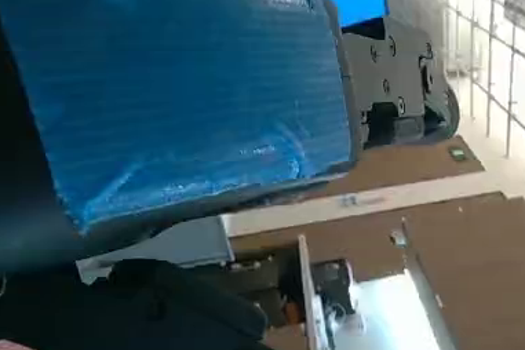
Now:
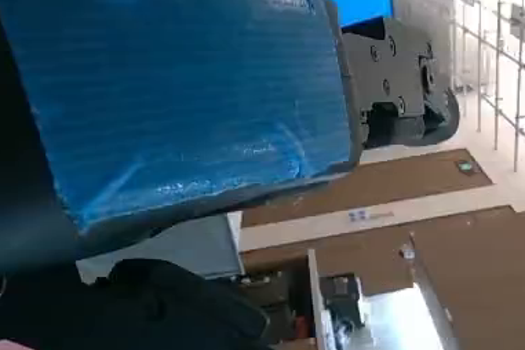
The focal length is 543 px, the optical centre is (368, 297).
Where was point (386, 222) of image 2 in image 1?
[377, 208]
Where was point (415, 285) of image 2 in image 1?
[406, 272]
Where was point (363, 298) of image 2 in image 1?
[354, 284]
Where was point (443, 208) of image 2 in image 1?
[434, 194]
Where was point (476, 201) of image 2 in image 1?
[467, 187]
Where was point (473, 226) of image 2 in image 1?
[464, 213]
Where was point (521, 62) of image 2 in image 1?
[514, 47]
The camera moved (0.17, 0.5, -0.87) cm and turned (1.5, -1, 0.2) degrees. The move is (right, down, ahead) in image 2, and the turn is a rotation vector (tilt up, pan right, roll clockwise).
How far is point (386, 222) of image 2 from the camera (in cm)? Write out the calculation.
Same point in image 1: (377, 208)
Lens distortion: small
With the camera's turn undone = (377, 208) rotated by (-1.5, 1, -0.2) degrees = (386, 222)
Parallax in x = 386 − 386 = 0 px, too small to triangulate
Estimated depth ≈ 385.1 cm
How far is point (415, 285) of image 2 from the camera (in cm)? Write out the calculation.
Same point in image 1: (406, 272)
Lens distortion: small
With the camera's turn undone = (406, 272) rotated by (-1.5, 1, -0.2) degrees = (415, 286)
Parallax in y = 286 − 285 = 1 px, too small to triangulate
Estimated depth ≈ 327.5 cm
